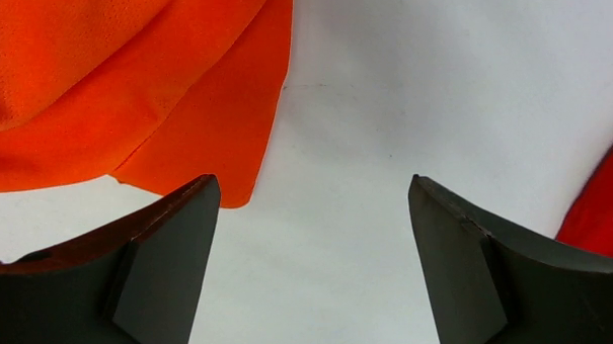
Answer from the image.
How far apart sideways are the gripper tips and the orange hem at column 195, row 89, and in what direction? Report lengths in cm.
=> 5.2 to the left
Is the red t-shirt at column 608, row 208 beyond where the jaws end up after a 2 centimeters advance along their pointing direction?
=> yes
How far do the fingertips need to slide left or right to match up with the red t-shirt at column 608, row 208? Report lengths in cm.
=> 18.8 to the right
